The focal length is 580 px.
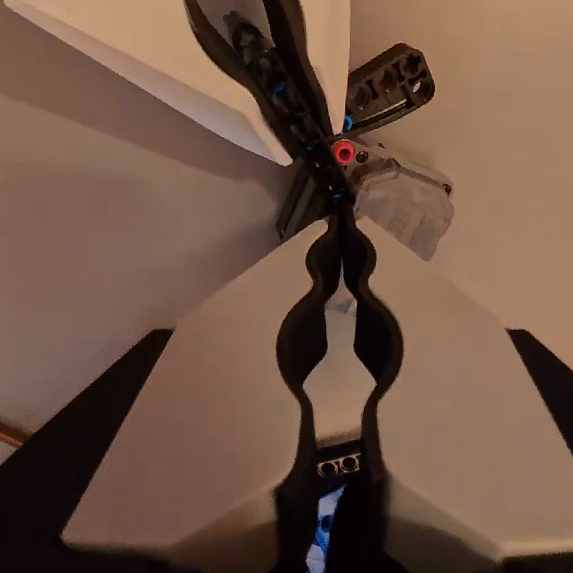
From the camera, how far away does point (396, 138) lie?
17.4 cm

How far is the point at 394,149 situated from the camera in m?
0.175

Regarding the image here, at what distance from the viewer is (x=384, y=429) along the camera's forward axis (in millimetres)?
77

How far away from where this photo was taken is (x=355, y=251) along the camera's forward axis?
122mm

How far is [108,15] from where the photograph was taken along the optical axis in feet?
0.326

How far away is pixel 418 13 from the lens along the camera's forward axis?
0.529 feet

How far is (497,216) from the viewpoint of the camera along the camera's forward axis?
181 mm
